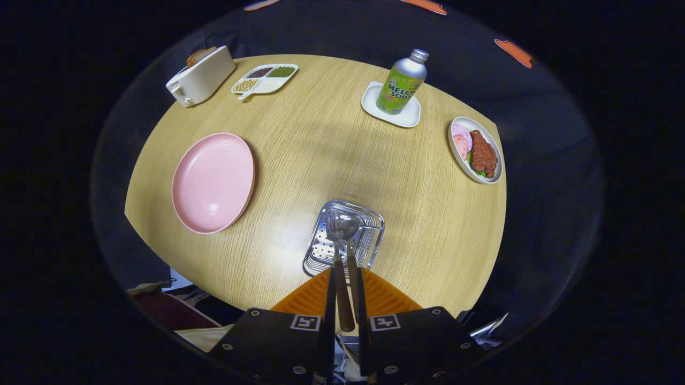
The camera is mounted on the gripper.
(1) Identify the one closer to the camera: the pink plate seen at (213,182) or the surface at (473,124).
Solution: The closer one is the pink plate seen at (213,182).
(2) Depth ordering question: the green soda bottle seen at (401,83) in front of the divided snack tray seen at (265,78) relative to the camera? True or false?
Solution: true
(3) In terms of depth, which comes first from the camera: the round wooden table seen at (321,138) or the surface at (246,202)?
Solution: Going with the surface at (246,202).
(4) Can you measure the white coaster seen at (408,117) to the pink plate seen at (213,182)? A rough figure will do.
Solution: 43 cm
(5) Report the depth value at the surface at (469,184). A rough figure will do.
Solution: Somewhere near 33 cm.
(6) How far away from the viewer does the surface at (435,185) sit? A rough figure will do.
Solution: Its depth is about 32 cm.
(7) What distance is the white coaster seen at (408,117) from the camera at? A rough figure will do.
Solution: The camera is 33 cm from the white coaster seen at (408,117).
